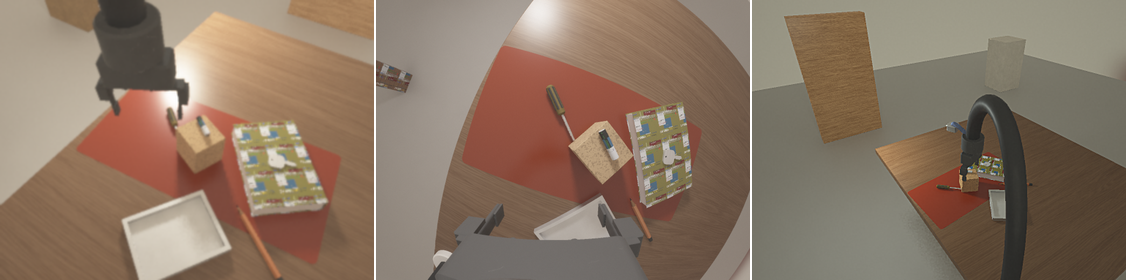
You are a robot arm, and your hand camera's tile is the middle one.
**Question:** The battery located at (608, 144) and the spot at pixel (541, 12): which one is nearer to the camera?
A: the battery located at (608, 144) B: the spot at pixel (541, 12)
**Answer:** A

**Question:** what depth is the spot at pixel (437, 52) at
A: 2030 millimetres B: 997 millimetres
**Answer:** B

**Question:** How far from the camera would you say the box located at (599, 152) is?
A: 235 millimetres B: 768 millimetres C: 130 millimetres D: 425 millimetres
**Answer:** A

